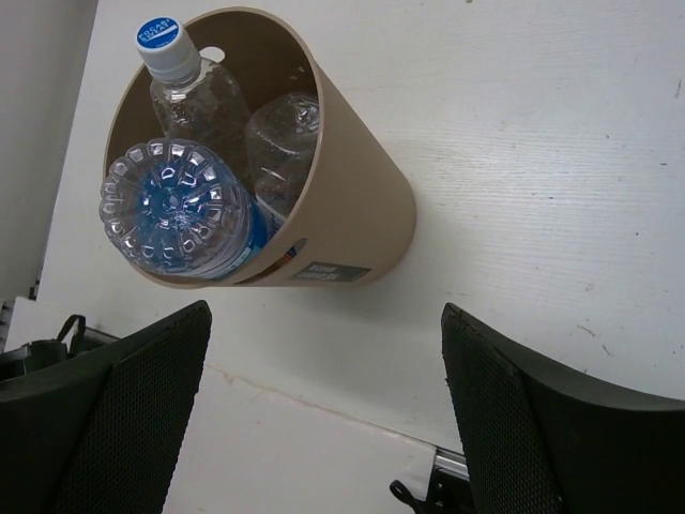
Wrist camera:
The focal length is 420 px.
**Question:** Report the depth value at the bottle at [177, 213]. Give it in metres.
**Answer:** 0.189

**Question:** Would the hand remain short of the white cap following a 0.3 meters forward move along its axis? Return a boolean.
**Answer:** false

**Question:** I want to know the distance between the gripper fingertips and the bin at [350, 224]. Give it in metres.
**Answer:** 0.168

**Question:** which way to nudge the arm for the white cap, left or right
**Answer:** left

